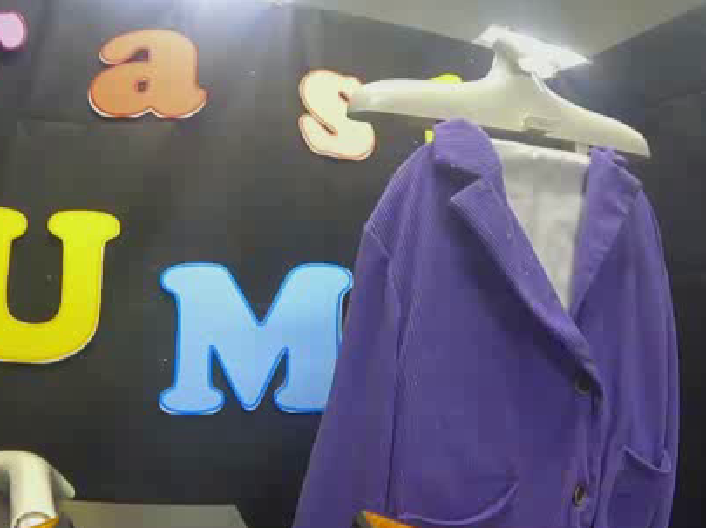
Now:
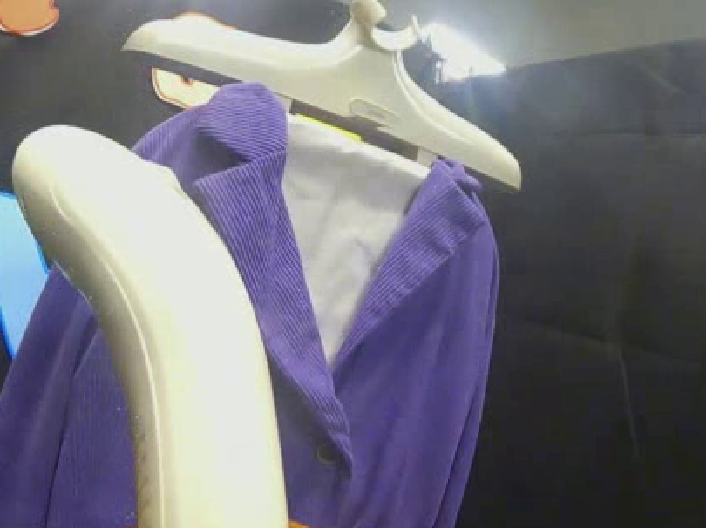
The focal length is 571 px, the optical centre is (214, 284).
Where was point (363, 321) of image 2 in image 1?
[583, 278]
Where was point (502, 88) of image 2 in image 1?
[591, 74]
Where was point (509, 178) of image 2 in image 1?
[640, 149]
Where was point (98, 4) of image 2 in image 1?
[233, 78]
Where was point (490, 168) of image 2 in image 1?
[625, 145]
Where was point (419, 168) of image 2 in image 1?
[582, 157]
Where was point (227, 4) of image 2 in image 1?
[339, 56]
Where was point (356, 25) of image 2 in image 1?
[503, 58]
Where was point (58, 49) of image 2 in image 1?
[215, 125]
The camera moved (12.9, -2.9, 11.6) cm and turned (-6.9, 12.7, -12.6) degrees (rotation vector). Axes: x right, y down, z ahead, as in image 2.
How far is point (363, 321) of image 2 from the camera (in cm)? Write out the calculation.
Same point in image 1: (583, 278)
Lens distortion: too large to triangulate
Depth ≈ 39.5 cm
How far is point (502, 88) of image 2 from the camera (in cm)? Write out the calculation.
Same point in image 1: (591, 74)
Lens distortion: too large to triangulate
Depth ≈ 107.6 cm
